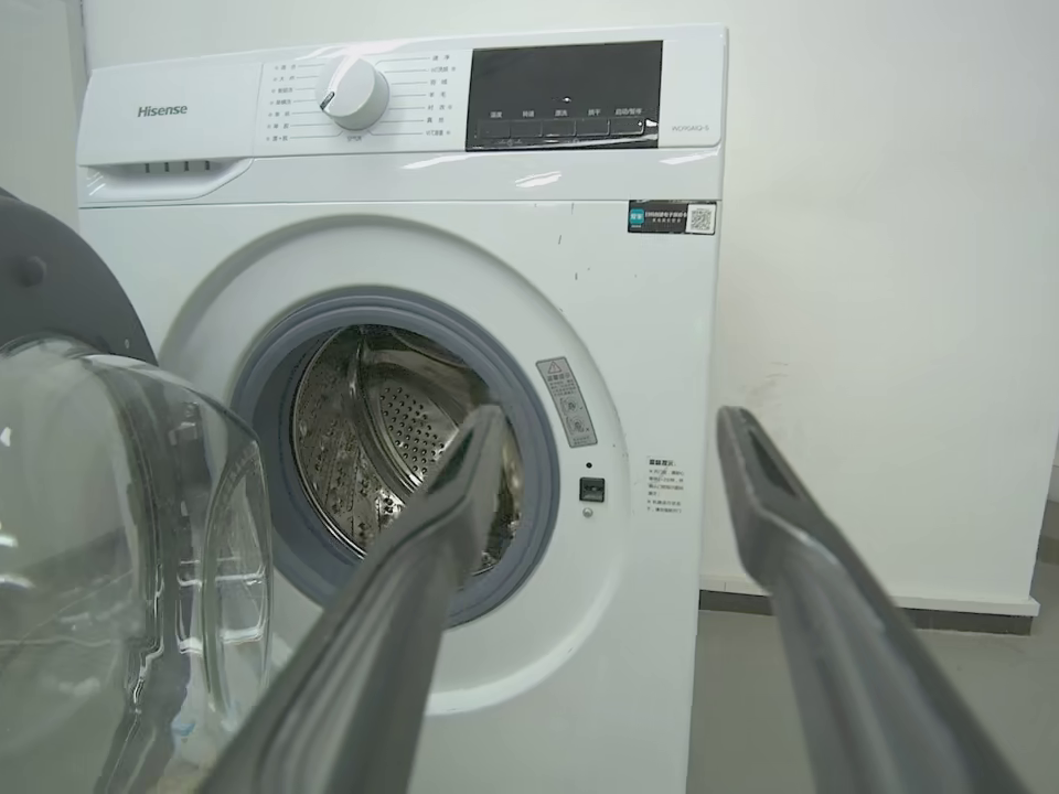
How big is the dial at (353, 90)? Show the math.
Real span ~ 5.3 cm
Edges: (329, 115), (376, 69)
Span in the image = sqrt((376 - 329)**2 + (115 - 69)**2) = 66 px
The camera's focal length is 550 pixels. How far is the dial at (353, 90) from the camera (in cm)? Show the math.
Distance from the camera = focal length * real span / span in the image = 550 * 5.3 / 66 = 44.2 cm
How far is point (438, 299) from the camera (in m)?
0.473
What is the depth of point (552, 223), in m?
0.431
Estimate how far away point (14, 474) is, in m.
0.264
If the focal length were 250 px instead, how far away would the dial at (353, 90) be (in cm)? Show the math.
Distance from the camera = focal length * real span / span in the image = 250 * 5.3 / 66 = 20.1 cm
